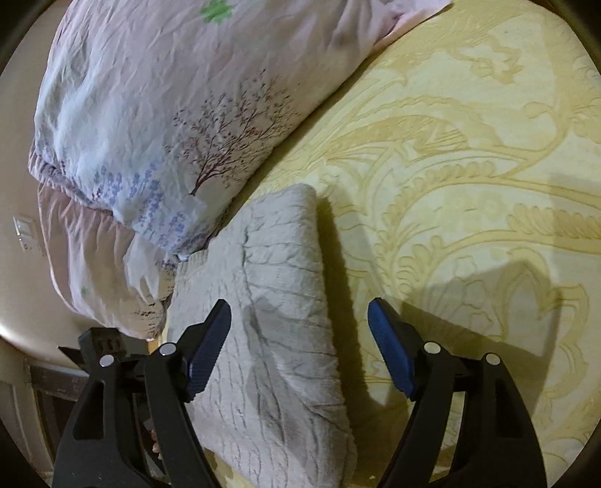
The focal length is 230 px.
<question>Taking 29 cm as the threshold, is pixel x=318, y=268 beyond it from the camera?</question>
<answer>No</answer>
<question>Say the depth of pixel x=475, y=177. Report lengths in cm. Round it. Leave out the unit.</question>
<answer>9</answer>
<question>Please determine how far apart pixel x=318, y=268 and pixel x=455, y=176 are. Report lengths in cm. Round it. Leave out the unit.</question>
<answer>9</answer>
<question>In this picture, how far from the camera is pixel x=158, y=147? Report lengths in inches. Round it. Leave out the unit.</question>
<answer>6</answer>
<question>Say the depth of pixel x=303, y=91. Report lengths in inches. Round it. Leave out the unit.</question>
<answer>6</answer>
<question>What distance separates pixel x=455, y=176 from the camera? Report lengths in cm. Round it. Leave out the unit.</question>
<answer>10</answer>
